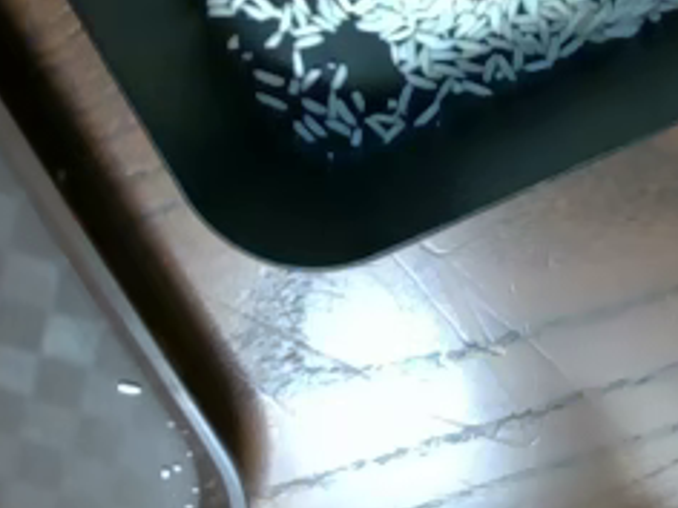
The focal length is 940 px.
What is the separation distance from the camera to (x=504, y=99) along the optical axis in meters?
0.197

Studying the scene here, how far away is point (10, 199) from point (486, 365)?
11.8 centimetres

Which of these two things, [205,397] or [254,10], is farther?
[205,397]

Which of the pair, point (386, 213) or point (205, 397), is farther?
point (205, 397)

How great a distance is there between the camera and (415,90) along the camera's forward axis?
0.655ft

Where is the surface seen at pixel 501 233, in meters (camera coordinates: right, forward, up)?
(0.038, 0.214, 0.005)

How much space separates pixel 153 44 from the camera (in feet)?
0.590

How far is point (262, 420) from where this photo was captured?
24.0cm

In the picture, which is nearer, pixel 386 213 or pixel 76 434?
pixel 386 213

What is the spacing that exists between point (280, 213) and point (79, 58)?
6.0 centimetres

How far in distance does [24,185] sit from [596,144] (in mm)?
128

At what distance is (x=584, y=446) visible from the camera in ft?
0.765

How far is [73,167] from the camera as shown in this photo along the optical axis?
219 mm

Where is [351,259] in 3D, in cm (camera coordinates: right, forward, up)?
(0.3, 17.3, -0.1)

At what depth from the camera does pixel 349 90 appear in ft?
0.660

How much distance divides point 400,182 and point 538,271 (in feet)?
0.146

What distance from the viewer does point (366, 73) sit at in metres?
0.199

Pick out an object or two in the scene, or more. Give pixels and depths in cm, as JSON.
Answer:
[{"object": "black tray", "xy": [469, 208], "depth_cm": 16.9}]
